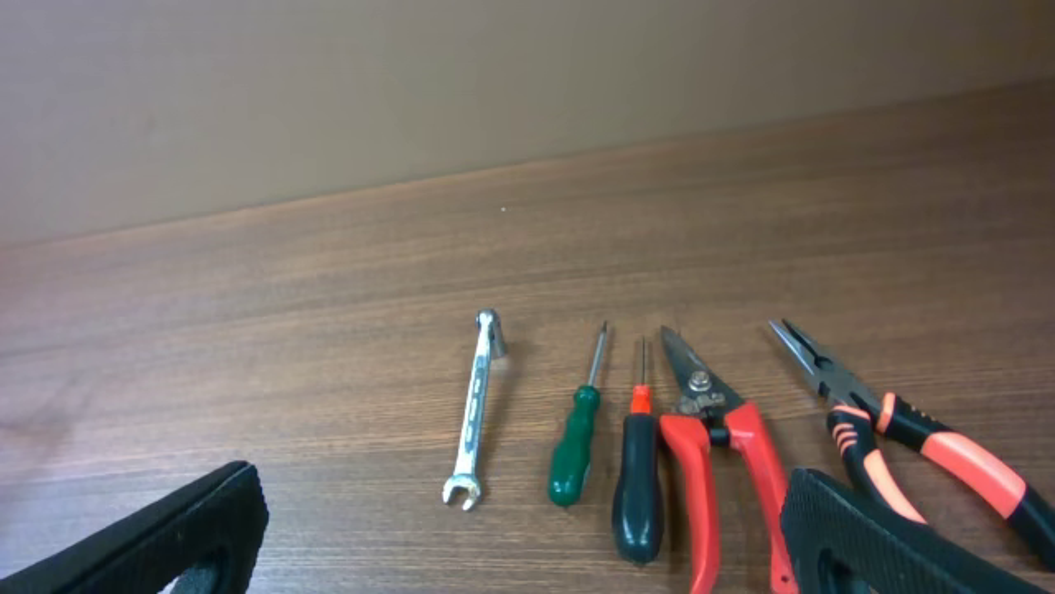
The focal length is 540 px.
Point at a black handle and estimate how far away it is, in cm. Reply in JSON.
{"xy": [638, 494], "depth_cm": 24.3}
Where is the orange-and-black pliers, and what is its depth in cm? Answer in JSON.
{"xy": [862, 414], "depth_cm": 26.0}
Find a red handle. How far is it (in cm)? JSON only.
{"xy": [686, 438], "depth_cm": 26.6}
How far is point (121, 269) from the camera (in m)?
0.576
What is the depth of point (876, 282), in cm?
35.2
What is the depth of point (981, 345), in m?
0.297
